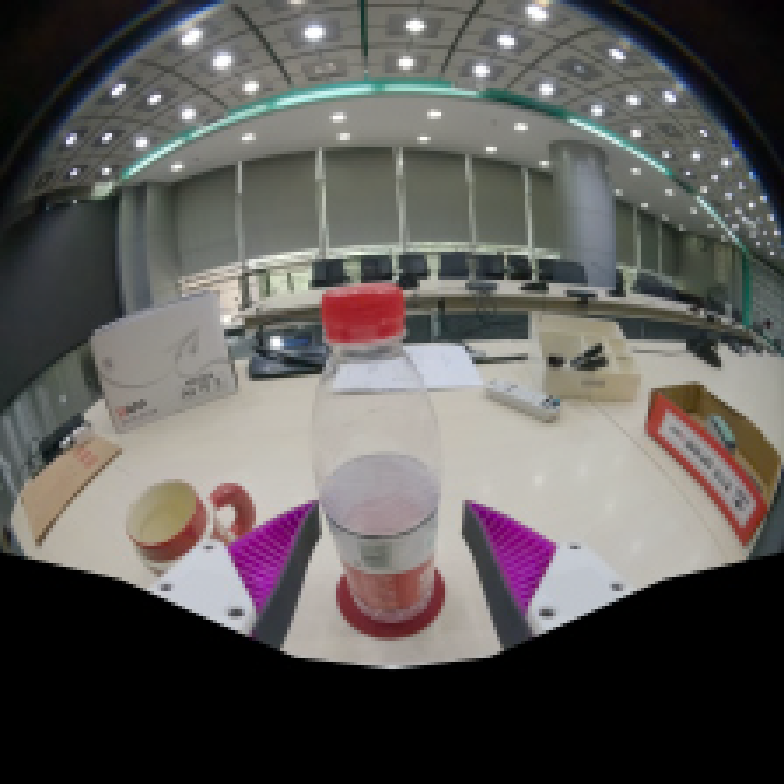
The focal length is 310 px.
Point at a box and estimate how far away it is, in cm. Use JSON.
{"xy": [152, 362], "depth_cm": 45.1}
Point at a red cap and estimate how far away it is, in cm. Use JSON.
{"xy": [365, 313], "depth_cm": 10.5}
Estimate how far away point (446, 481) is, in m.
0.338
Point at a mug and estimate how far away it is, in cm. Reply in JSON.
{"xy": [169, 519], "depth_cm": 16.5}
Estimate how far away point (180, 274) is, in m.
3.990
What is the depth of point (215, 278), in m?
4.248
